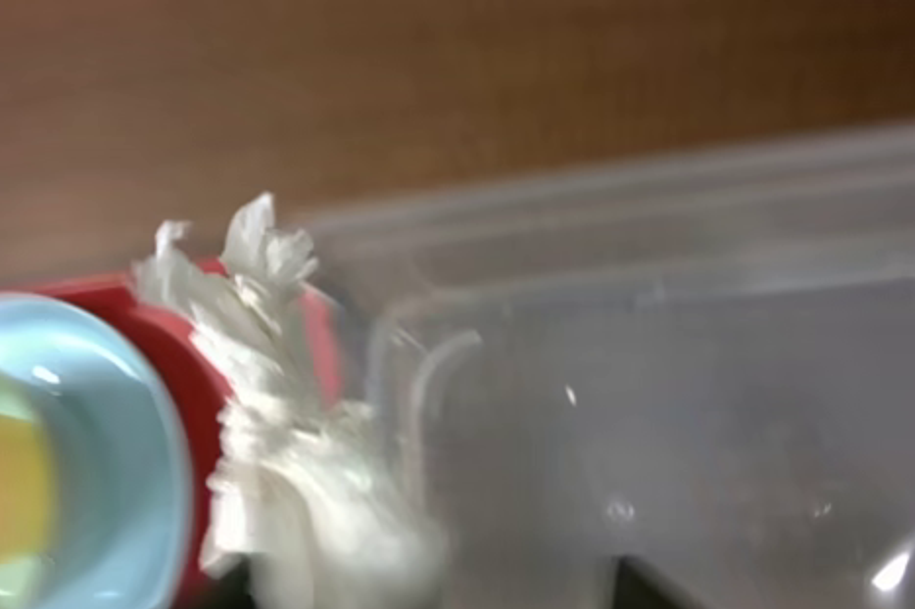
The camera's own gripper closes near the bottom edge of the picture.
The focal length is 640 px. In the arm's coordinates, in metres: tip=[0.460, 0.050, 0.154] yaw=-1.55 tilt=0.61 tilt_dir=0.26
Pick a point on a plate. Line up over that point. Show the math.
Plate: at (106, 488)
Spot straight below the gripper: (500, 503)
Error right in the picture ~ -0.169 m
Error up in the picture ~ 0.004 m
Picture right, in the arm's axes = (cos(yaw), sin(yaw)) = (cos(-1.55), sin(-1.55)) = (0.021, -1.000)
Picture up, in the arm's axes = (-sin(yaw), cos(yaw)) = (1.000, 0.021)
Move = error right * picture right + error up * picture up = -0.169 * (0.021, -1.000) + 0.004 * (1.000, 0.021) = (0.000, 0.169) m
New position = tip + move = (0.460, 0.050) + (0.000, 0.169) = (0.460, 0.219) m
Distance to move = sqrt(0.000**2 + 0.169**2) = 0.169 m
Lined up already (within 0.02 m)? 0.169 >= 0.02, so no
